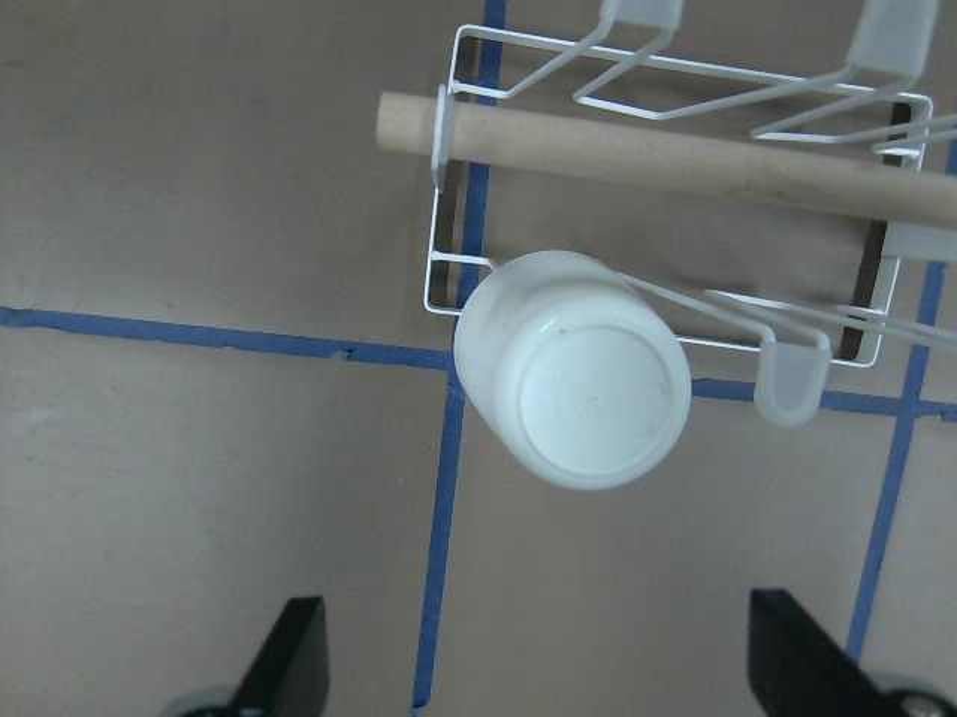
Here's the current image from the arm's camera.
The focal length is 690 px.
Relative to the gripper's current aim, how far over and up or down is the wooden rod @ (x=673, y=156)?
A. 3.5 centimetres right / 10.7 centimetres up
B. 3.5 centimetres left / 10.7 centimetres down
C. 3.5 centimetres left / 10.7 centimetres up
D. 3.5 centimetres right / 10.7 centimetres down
A. 3.5 centimetres right / 10.7 centimetres up

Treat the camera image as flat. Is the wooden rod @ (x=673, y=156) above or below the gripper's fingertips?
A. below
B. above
B. above

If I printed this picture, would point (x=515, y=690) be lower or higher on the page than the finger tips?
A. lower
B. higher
A. lower

